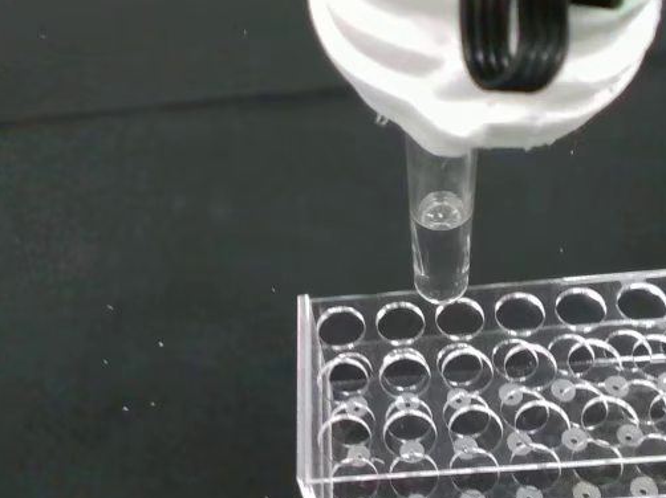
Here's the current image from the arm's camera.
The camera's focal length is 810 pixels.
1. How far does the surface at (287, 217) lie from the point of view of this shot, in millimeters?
462 mm
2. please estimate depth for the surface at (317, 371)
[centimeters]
33.8 cm
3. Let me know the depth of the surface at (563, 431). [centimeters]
35.7 cm
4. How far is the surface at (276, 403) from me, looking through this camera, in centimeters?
38.8 cm
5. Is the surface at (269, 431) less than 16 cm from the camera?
no
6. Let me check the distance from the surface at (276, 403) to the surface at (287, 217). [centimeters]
11.8 cm
